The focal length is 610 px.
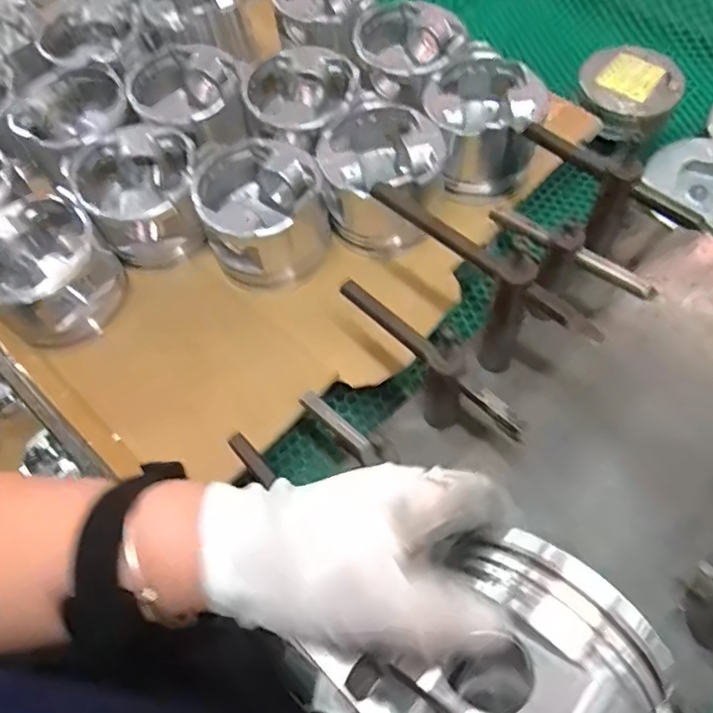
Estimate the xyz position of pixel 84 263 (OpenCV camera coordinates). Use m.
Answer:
(-0.202, -0.069, 0.449)

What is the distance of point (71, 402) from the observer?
51.9cm

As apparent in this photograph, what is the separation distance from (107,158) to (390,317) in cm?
29.6

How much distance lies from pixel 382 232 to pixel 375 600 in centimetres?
35.5

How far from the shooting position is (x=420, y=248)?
51.6cm

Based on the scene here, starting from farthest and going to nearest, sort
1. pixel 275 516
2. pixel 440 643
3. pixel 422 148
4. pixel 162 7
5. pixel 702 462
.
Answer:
1. pixel 162 7
2. pixel 422 148
3. pixel 702 462
4. pixel 275 516
5. pixel 440 643

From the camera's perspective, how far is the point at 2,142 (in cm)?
53.4

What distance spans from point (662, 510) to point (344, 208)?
0.321 meters

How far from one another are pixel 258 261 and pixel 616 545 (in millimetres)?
322

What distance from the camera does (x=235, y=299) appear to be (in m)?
0.520

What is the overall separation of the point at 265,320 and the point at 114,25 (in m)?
0.366

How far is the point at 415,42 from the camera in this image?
585 mm

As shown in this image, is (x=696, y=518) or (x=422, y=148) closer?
(x=696, y=518)

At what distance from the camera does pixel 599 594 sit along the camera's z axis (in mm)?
246

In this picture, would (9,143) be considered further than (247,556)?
Yes

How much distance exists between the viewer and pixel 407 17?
22.89 inches

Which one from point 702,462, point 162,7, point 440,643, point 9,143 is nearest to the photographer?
point 440,643

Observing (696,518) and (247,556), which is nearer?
(247,556)

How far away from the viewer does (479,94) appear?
56.3 cm

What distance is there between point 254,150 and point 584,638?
0.421m

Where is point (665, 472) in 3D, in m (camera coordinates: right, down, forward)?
(0.199, 0.074, 0.388)

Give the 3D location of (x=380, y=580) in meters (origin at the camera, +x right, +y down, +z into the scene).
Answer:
(0.009, 0.080, 0.216)

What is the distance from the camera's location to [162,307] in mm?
533
